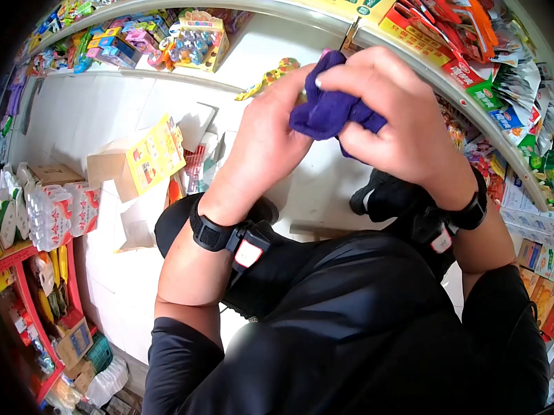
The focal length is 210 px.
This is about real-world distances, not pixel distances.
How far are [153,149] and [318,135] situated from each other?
2.561ft

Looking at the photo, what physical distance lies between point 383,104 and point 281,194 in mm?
720

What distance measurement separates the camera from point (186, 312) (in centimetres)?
23.8

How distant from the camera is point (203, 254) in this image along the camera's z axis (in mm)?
236

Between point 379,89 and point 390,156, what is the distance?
2.12 inches

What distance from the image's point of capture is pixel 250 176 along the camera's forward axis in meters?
0.198

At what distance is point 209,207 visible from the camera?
217 millimetres

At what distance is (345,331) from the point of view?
198 millimetres

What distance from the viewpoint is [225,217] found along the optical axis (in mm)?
216

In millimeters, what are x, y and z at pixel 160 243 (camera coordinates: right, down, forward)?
(-205, 60, 327)

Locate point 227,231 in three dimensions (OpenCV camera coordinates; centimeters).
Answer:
(-5.5, 2.6, 23.1)

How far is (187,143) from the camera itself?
0.788 meters

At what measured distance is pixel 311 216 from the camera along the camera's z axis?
836 millimetres

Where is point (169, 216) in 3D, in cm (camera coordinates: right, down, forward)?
(-18.7, 1.4, 33.5)

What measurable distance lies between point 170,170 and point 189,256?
596 mm

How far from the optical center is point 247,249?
23.3cm

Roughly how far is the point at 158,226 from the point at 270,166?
0.865 ft
